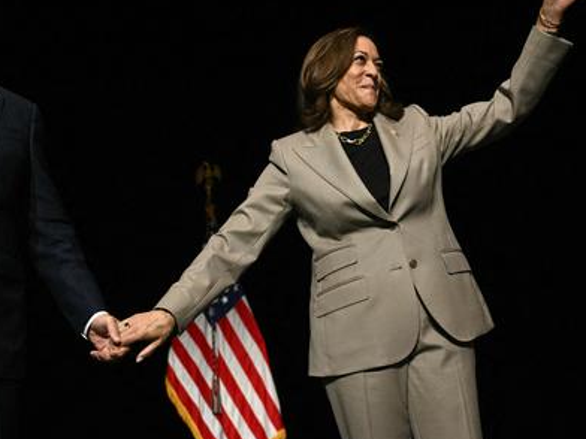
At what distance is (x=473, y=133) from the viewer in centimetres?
253

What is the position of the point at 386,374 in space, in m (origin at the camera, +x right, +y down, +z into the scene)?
(0.20, 0.33, 2.30)

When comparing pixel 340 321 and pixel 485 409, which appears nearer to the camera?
pixel 340 321

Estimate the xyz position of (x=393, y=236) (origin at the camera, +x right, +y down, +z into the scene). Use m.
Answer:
(0.22, 0.04, 2.36)

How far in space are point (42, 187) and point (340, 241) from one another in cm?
67

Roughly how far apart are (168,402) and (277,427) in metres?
0.91

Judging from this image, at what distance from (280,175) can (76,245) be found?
54 centimetres

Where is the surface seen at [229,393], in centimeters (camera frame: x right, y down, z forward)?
(-25, 69, 431)

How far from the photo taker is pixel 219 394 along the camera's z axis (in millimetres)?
4268

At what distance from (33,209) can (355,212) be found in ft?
2.29

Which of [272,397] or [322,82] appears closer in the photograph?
[322,82]

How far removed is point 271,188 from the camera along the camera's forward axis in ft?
8.37

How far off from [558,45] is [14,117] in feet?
3.97

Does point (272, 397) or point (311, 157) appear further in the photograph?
point (272, 397)

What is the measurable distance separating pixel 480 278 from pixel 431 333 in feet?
7.32

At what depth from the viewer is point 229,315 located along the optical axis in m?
4.35

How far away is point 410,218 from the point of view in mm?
2383

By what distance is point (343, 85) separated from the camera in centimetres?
255

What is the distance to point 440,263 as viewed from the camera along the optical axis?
2.35 metres

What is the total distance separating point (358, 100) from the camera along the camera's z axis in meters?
2.53

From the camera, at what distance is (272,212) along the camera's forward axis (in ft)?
8.36
